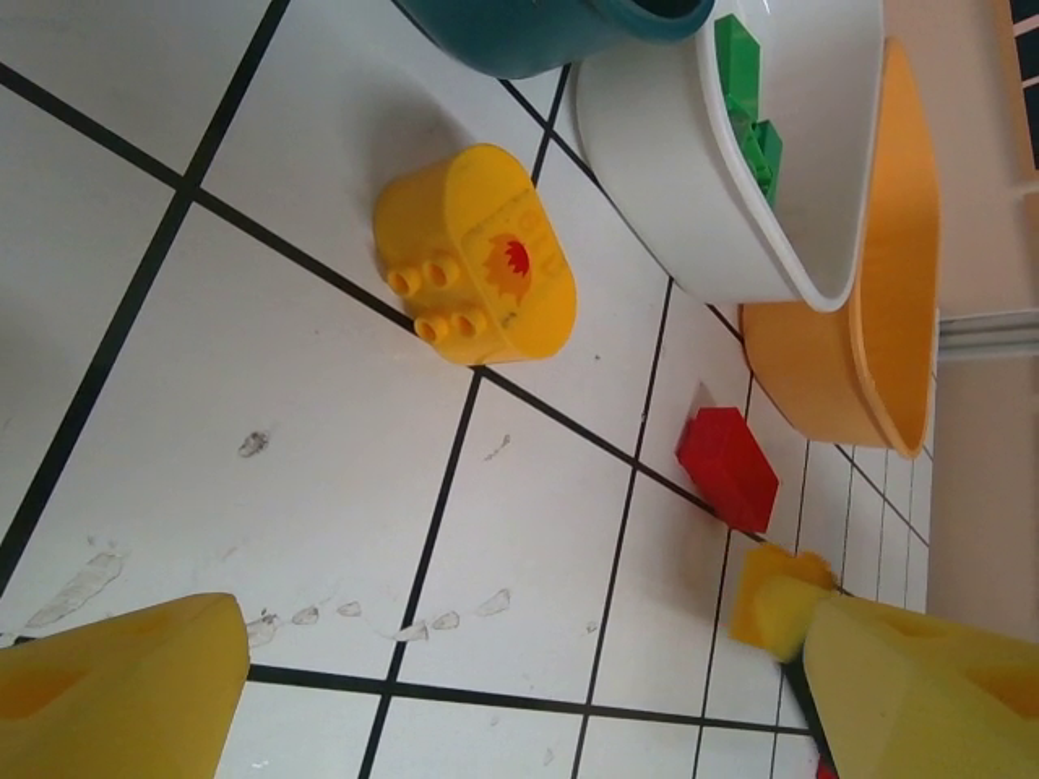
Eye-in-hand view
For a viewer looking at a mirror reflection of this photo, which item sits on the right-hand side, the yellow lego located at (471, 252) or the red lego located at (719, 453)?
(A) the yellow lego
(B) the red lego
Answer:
A
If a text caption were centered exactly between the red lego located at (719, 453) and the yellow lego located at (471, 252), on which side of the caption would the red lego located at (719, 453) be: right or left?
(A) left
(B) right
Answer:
B
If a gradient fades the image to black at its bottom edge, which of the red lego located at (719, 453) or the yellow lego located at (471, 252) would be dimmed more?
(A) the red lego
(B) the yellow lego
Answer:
A
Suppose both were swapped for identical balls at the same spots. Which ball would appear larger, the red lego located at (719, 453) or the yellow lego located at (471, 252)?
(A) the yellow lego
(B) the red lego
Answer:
A
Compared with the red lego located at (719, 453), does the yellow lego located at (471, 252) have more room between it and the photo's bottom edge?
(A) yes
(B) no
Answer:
A
